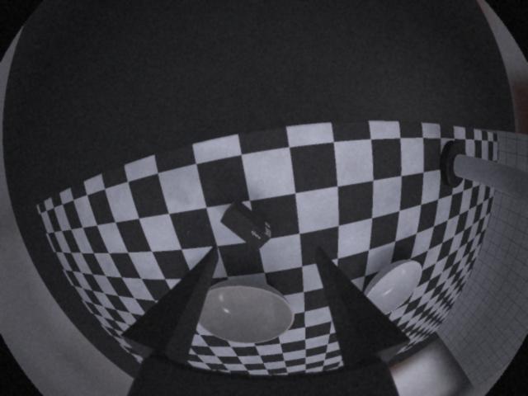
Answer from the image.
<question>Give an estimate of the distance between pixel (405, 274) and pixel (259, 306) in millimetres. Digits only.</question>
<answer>292</answer>
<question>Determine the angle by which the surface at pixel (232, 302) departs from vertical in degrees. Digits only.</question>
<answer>88</answer>
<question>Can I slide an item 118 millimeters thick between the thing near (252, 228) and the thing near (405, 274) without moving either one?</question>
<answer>yes</answer>
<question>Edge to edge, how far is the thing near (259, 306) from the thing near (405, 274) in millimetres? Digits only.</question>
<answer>125</answer>
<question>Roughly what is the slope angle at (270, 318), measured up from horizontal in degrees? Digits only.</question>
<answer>50</answer>
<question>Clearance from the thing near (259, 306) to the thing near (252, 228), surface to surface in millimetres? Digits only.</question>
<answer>46</answer>
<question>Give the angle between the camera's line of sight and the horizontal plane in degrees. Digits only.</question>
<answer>74</answer>
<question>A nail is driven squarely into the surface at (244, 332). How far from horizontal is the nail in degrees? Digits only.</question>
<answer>27</answer>
